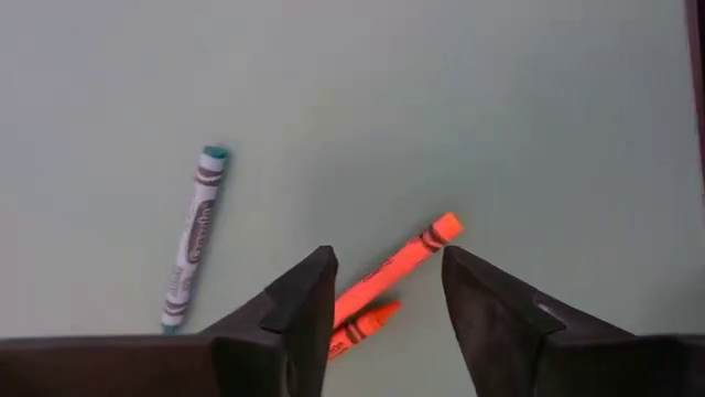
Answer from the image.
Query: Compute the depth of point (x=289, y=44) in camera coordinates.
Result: It's 127 mm away.
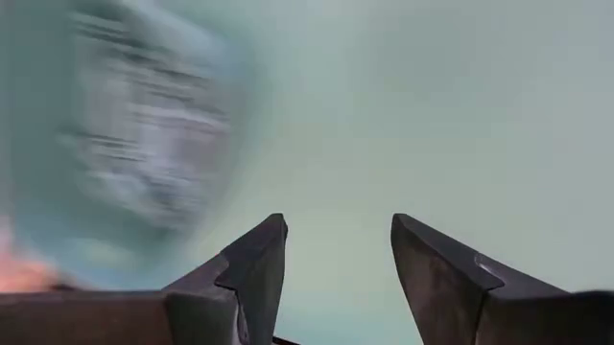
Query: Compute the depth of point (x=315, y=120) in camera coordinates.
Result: It's 178 mm away.
